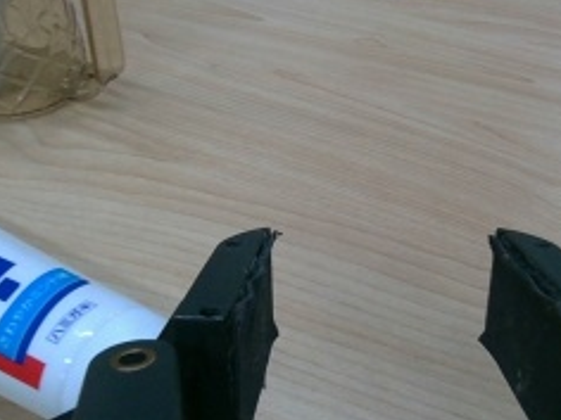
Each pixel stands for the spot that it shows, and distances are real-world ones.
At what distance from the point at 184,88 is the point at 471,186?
16.2 cm

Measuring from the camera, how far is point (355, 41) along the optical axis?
329 millimetres

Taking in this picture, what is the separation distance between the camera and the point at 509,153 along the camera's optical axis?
0.826ft

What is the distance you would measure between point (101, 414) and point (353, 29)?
0.320m

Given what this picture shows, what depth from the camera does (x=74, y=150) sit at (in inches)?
10.17

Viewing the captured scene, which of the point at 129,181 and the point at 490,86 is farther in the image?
the point at 490,86

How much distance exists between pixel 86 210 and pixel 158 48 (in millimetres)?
134

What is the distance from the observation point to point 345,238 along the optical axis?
0.706 ft

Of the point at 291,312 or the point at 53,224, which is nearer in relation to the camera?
the point at 291,312

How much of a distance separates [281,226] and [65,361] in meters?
0.104

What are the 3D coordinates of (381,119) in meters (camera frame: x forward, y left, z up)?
(0.272, -0.054, 0.048)

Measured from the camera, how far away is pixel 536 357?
0.251 ft

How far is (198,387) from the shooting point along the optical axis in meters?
0.074

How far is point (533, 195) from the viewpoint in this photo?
0.755ft

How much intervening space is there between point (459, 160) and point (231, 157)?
0.111 metres

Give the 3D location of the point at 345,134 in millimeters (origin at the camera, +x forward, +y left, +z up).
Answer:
(264, -34, 39)

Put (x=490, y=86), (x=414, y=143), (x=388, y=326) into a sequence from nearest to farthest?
(x=388, y=326) → (x=414, y=143) → (x=490, y=86)

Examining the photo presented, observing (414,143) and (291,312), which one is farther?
(414,143)

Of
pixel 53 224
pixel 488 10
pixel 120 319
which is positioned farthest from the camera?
pixel 488 10

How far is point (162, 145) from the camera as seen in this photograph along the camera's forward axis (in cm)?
26.0

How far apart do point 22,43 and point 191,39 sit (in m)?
0.103

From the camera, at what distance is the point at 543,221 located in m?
0.218

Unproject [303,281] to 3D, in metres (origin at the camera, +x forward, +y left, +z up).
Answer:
(0.201, -0.009, -0.028)
